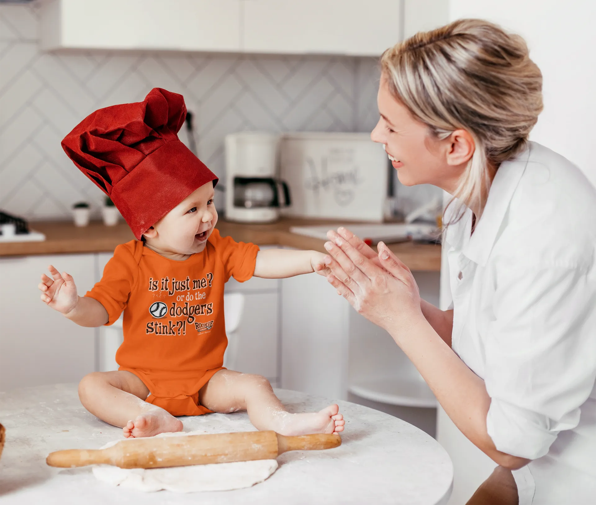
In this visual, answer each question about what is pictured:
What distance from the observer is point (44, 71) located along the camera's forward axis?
2.72m

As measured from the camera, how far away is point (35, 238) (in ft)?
7.48

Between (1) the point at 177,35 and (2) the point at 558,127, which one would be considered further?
(1) the point at 177,35

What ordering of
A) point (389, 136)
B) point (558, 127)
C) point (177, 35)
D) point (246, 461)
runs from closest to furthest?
point (246, 461)
point (389, 136)
point (558, 127)
point (177, 35)

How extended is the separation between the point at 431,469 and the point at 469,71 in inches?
23.1

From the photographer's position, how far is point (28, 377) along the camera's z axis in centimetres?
231

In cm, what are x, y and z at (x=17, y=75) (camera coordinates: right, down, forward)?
(-105, -66, 268)

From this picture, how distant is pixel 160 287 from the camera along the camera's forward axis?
1.27m

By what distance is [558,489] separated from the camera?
1199 mm

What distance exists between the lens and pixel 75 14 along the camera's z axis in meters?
2.35

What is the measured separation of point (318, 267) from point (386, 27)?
5.54ft

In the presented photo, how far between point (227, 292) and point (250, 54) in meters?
1.10

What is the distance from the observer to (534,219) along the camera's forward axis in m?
1.08

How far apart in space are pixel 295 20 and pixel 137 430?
6.28ft

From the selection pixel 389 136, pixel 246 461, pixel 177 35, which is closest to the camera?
pixel 246 461

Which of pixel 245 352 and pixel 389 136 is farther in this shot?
pixel 245 352

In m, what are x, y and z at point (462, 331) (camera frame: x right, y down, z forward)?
(0.29, 0.14, 1.28)

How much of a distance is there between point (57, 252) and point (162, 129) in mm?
1153

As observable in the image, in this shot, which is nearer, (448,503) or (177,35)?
(448,503)

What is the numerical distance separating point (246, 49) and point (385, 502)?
1995mm

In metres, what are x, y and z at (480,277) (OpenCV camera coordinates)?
(0.30, 0.04, 1.18)

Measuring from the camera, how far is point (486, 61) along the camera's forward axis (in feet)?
3.50

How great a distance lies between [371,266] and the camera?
3.84ft
